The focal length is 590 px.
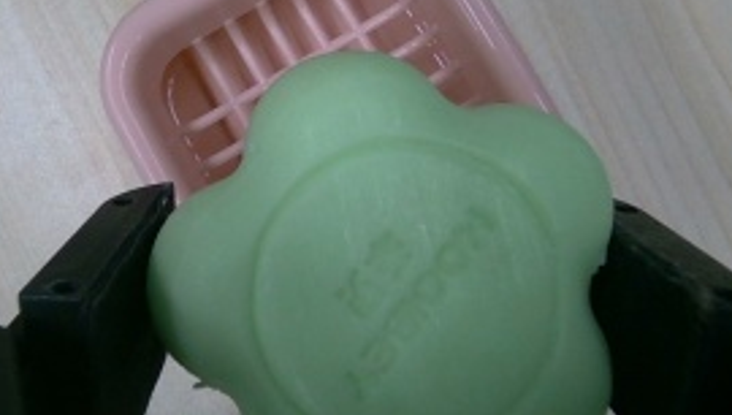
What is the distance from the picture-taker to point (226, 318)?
0.07 metres

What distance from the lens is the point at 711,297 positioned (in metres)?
0.07

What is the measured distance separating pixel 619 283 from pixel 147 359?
0.07 m

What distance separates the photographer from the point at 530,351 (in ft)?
0.24

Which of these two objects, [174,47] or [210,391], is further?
[210,391]

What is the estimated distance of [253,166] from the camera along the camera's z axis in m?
0.07

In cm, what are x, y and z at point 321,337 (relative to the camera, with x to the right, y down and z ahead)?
(-0.5, 1.5, 7.0)

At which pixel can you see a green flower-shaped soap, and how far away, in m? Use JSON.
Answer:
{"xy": [383, 288], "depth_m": 0.070}

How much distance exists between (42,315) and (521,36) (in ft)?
0.45

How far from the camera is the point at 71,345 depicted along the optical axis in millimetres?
63

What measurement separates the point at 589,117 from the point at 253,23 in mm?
92

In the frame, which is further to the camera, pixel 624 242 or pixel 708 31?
pixel 708 31

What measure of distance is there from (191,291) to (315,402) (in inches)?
0.80

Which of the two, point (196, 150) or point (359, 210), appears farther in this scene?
point (196, 150)

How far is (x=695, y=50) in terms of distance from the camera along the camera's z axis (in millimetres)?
164

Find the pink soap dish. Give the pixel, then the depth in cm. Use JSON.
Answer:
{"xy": [139, 69], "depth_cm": 12.3}

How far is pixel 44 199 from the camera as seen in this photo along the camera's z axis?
0.503ft

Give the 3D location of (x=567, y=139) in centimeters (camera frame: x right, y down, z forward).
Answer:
(2.6, -0.9, 7.9)

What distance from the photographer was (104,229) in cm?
7.8
